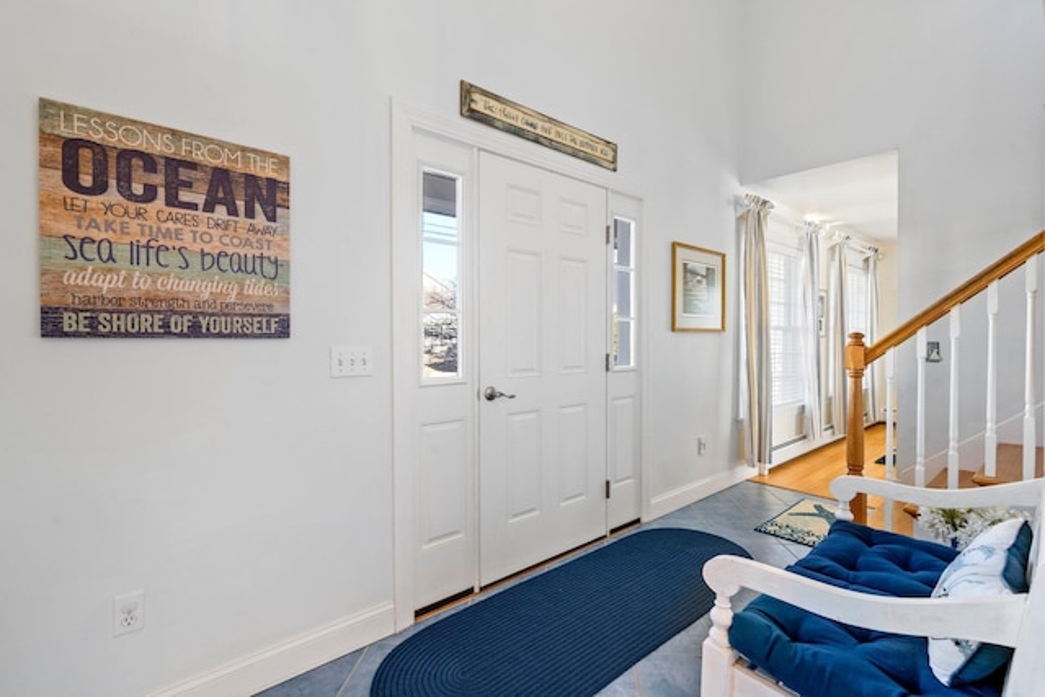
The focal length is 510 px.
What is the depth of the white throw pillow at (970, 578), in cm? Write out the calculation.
Edge pixels: (997, 522), (955, 685)
True size ≈ 37.3 cm
Size in the image = √((997 - 955)² + (685 - 522)²) = 168 px
Distance = focal length · true size / size in the image = 510 · 37.3 / 168 = 113.2 cm
